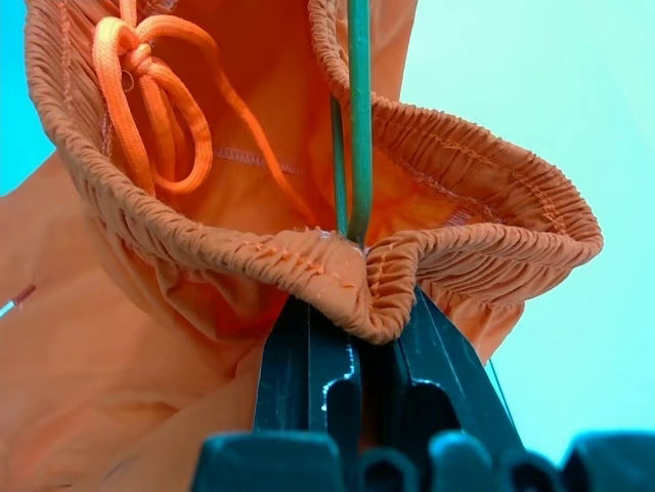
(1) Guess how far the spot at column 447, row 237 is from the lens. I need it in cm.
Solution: 7.6
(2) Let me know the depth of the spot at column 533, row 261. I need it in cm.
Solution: 9.0
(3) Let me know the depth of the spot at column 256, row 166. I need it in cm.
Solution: 14.8
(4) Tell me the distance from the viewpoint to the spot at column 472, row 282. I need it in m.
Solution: 0.093
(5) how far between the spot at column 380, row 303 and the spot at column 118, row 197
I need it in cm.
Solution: 4.8
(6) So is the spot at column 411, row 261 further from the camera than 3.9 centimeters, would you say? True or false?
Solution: true
